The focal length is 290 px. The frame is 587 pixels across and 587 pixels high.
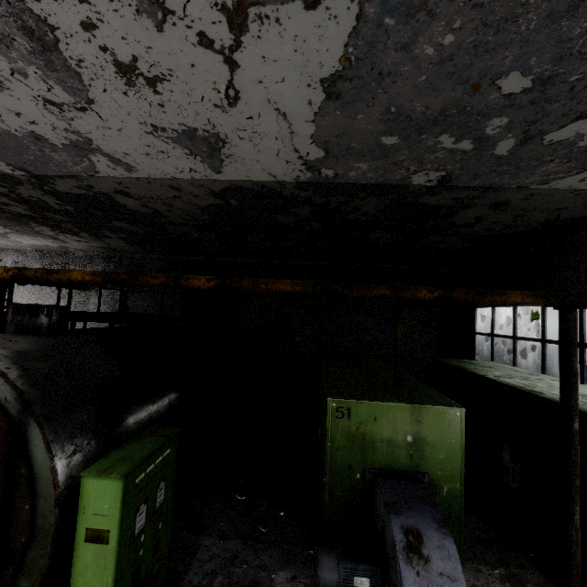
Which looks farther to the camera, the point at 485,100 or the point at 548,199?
the point at 548,199

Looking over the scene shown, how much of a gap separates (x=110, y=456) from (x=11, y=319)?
272 cm

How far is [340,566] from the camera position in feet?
11.5

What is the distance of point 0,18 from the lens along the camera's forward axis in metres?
2.80

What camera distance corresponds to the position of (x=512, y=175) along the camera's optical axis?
5199 mm

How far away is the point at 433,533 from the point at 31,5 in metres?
6.67

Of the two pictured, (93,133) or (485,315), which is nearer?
(93,133)

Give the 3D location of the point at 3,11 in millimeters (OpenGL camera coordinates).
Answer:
(-2699, 2622, -2729)

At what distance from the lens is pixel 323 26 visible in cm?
270

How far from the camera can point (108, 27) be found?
2.82 meters

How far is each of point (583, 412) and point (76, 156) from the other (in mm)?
9539

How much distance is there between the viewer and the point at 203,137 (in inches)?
179

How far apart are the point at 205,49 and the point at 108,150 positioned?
3.14m

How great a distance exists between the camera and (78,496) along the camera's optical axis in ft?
10.9

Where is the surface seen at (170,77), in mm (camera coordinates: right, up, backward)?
(-1431, 2505, -3404)

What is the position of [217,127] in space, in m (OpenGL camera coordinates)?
(-1.10, 2.43, -4.28)

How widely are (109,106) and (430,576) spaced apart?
6753 mm

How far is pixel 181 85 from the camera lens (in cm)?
352

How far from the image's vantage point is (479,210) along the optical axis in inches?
271

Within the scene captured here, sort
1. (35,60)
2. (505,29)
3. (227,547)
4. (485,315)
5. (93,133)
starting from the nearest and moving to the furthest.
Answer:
(505,29) → (35,60) → (93,133) → (227,547) → (485,315)

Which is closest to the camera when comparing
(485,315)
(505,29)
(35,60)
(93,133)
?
(505,29)

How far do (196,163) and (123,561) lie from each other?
5721mm
